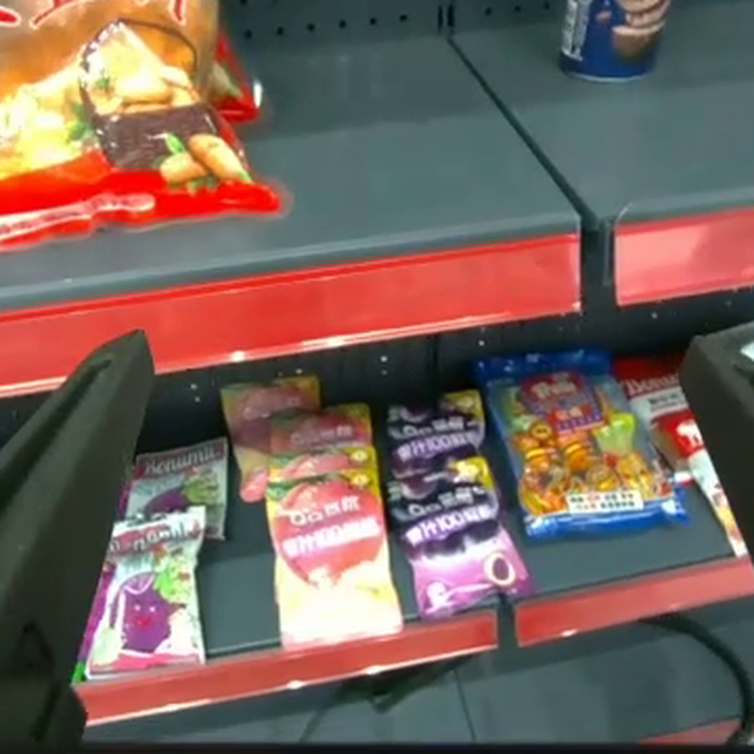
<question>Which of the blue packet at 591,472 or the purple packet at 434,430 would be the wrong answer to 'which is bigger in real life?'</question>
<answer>The purple packet</answer>
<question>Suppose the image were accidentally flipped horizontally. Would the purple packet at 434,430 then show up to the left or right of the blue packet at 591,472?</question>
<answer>Right</answer>
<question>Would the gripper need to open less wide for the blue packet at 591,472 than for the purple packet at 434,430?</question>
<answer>No</answer>
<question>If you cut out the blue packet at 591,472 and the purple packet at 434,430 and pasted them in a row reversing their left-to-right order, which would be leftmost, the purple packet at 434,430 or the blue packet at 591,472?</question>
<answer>The blue packet</answer>
